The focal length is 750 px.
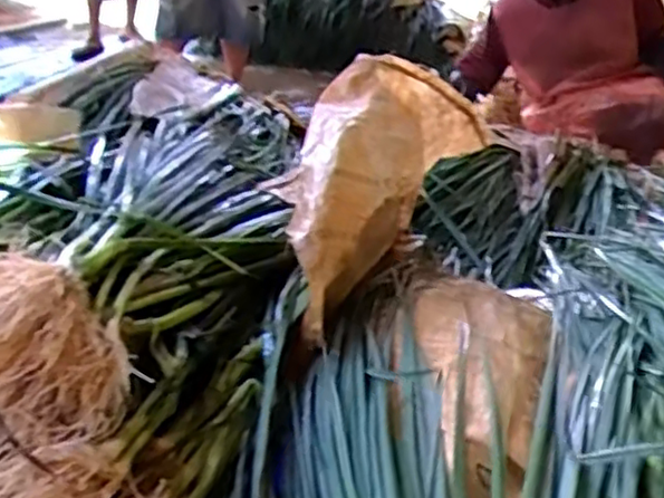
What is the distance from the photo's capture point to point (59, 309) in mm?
550

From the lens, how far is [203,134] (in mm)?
1026

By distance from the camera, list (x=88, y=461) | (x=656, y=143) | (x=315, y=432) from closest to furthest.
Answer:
(x=88, y=461) → (x=315, y=432) → (x=656, y=143)

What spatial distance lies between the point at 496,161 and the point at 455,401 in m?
1.02

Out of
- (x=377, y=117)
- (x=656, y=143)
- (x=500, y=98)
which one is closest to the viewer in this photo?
(x=377, y=117)

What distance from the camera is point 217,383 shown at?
68.3cm

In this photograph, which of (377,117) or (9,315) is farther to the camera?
(377,117)

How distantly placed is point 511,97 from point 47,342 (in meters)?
2.45

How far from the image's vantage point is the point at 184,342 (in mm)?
657

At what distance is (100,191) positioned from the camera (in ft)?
2.57

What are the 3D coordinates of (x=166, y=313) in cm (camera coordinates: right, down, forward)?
(-14.7, 5.7, 67.6)

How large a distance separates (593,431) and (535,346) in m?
0.18

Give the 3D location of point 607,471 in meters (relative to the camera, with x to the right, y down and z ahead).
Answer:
(0.211, 0.171, 0.565)

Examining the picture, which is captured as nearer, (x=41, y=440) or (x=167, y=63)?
(x=41, y=440)

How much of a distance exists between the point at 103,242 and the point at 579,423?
1.439ft

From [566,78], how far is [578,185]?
635 millimetres

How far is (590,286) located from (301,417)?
1.492ft

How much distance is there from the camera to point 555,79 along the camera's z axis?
207.4 centimetres

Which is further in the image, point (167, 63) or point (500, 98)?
point (500, 98)

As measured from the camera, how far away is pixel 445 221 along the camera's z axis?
139.3 centimetres

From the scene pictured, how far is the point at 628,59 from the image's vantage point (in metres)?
2.08

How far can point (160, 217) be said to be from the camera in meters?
0.74

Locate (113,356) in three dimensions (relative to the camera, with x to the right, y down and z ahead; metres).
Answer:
(-0.164, 0.081, 0.573)
